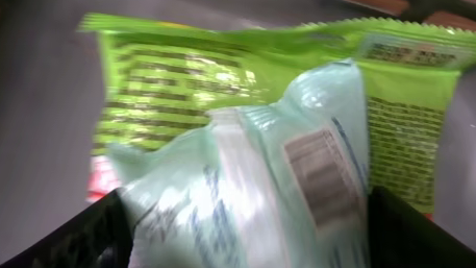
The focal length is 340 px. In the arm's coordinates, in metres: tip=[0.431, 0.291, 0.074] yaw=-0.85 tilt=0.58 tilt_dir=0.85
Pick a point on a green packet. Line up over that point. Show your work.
Green packet: at (182, 72)
Where the gripper would land: (248, 205)
Gap right in the picture: about -0.022 m
Gap up in the picture: about 0.040 m
Picture right, in the arm's axes = (cos(yaw), sin(yaw)) = (cos(-0.85), sin(-0.85)) = (0.660, -0.751)
Picture up, in the arm's axes = (-sin(yaw), cos(yaw)) = (0.751, 0.660)
Move = gap right * picture right + gap up * picture up = -0.022 * (0.660, -0.751) + 0.040 * (0.751, 0.660) = (0.016, 0.043) m
New position = tip + move = (0.431, 0.291) + (0.016, 0.043) = (0.447, 0.334) m
Distance to move = sqrt(0.016^2 + 0.043^2) = 0.046 m
Lined up before the move (within 0.02 m)? 0.046 >= 0.02, so no
